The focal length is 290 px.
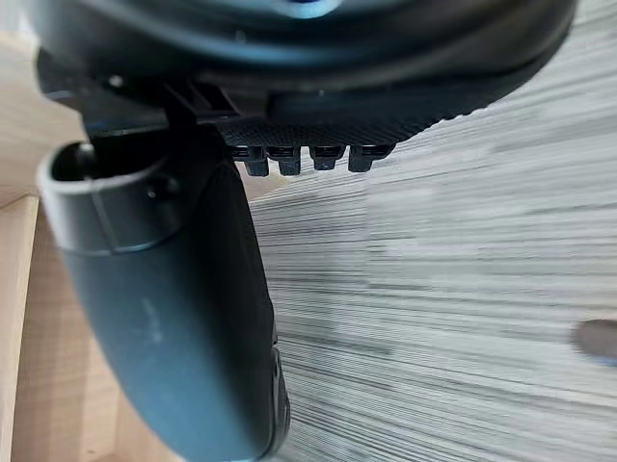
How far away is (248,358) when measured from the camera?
0.231 ft

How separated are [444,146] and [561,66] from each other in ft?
0.713

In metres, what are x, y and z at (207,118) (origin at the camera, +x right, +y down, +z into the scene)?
(-0.022, -0.024, 0.062)

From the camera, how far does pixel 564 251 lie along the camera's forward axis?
18.16 inches

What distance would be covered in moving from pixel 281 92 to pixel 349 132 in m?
0.026

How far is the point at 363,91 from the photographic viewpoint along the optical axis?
5.5cm

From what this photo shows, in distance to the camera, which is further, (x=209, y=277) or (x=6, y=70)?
(x=6, y=70)

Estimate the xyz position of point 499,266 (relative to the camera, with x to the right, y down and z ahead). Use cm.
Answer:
(32.4, 5.7, 50.9)

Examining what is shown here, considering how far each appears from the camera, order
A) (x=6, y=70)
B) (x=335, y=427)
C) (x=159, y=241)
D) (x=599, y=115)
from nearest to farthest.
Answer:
(x=159, y=241), (x=6, y=70), (x=599, y=115), (x=335, y=427)

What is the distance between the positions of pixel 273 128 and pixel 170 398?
0.215ft

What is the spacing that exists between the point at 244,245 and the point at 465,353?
1.906ft

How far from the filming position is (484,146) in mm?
547

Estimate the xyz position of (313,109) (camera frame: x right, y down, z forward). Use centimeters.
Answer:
(0.0, -2.6, 6.0)

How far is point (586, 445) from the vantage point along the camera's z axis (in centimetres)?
41.3

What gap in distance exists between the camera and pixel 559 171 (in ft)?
1.568

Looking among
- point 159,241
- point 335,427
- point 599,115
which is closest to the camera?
point 159,241

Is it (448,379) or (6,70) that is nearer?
(6,70)

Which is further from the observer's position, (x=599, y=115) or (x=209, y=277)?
(x=599, y=115)

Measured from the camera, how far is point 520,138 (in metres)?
0.516

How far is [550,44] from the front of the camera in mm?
59

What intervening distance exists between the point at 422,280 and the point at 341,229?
22.2 centimetres

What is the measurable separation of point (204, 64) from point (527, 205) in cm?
59.0

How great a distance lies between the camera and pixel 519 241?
498mm
